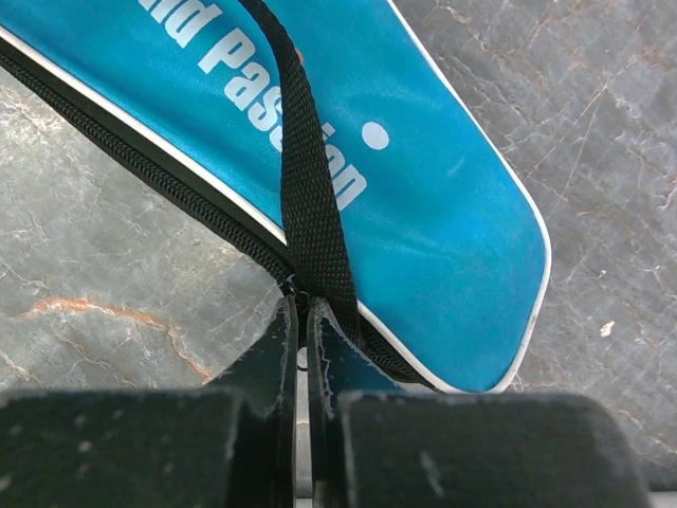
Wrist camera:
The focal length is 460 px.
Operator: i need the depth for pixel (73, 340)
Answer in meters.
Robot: 0.25 meters.
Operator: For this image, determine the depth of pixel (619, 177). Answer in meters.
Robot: 0.26 meters.
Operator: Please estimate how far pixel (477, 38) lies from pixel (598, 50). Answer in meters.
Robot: 0.07 meters.
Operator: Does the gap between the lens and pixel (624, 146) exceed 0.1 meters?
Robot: Yes.
